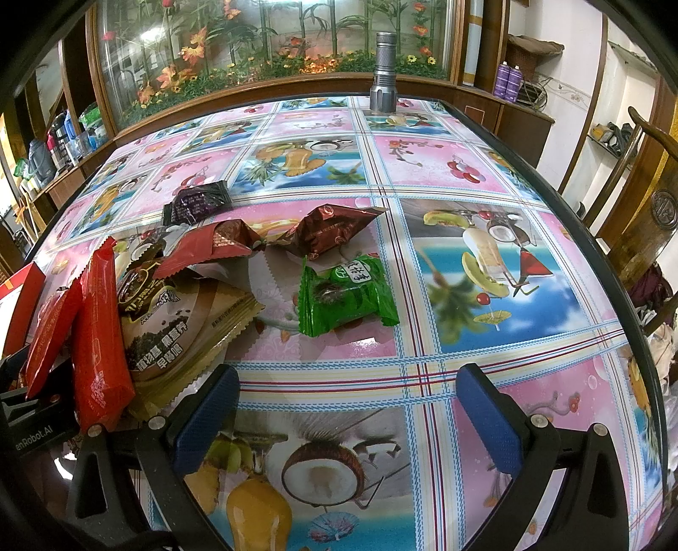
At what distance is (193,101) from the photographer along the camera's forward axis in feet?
2.676

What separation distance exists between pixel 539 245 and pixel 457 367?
0.137m

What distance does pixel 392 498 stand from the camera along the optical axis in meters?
0.080

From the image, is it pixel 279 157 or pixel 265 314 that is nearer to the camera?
pixel 265 314

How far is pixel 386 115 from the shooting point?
1.152 feet

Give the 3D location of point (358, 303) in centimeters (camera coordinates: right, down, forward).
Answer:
(0.6, 0.5, 11.6)

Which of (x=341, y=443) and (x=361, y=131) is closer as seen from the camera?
(x=341, y=443)

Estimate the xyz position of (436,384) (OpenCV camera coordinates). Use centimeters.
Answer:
(4.2, 4.3, 11.0)

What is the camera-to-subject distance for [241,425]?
9.8 centimetres

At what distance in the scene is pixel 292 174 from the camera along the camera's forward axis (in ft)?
0.725

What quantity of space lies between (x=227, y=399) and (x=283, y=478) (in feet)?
0.133

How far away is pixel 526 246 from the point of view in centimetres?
16.5

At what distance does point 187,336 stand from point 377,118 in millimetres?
393

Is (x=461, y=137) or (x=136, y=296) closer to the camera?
(x=136, y=296)

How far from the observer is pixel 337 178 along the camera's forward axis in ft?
0.705

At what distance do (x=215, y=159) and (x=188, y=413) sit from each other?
0.979ft

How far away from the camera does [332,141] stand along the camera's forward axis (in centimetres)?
27.3

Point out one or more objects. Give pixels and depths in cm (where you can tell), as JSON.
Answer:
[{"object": "green packet", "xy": [345, 295], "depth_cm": 11.6}, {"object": "tan packet", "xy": [182, 335]}, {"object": "grey flashlight", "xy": [383, 76], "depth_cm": 31.6}, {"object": "dark purple packet", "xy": [197, 204], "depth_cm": 17.6}, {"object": "wooden chair", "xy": [643, 212]}, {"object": "patterned tablecloth", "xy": [487, 170], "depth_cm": 24.0}]
